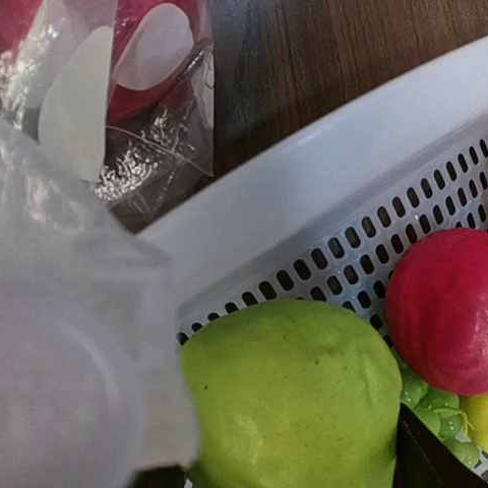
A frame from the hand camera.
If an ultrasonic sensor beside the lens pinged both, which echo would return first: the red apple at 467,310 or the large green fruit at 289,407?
the large green fruit
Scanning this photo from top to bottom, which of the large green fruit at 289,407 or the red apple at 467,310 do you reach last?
the large green fruit
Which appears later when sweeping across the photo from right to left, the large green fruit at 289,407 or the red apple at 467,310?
the large green fruit
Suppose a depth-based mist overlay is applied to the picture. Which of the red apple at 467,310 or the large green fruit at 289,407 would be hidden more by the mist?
the red apple
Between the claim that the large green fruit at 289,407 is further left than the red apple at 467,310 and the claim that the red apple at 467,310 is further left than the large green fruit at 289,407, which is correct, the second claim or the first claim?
the first claim
